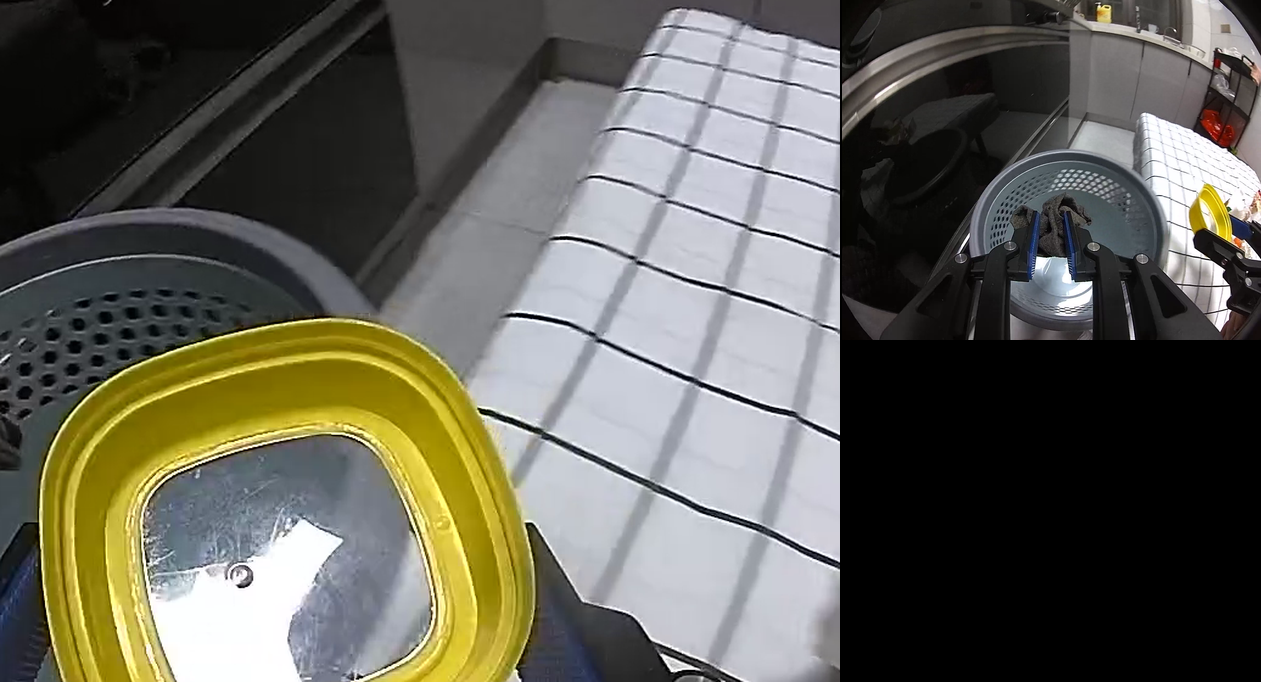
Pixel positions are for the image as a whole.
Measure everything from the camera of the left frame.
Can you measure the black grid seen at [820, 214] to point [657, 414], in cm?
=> Looks like 14.6 centimeters.
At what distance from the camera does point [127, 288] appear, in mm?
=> That's 332 millimeters.
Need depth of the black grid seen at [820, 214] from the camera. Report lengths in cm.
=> I'd estimate 30.4 centimeters.
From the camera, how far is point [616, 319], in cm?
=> About 27.1 centimeters.
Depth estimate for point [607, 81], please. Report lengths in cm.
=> Close to 121.4 centimeters.
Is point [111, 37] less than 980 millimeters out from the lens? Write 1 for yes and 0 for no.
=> 1
